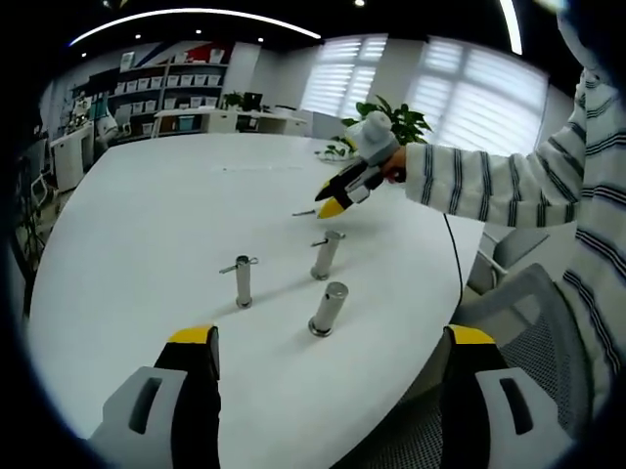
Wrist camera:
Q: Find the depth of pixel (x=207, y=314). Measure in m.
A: 0.178 meters
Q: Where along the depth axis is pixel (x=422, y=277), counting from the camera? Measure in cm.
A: 33.6 centimeters
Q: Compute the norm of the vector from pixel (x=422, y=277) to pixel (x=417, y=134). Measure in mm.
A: 741 millimeters
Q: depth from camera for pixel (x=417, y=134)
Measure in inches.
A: 30.9 inches
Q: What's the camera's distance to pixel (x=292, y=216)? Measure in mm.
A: 382 millimeters
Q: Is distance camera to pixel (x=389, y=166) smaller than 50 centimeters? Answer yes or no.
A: yes
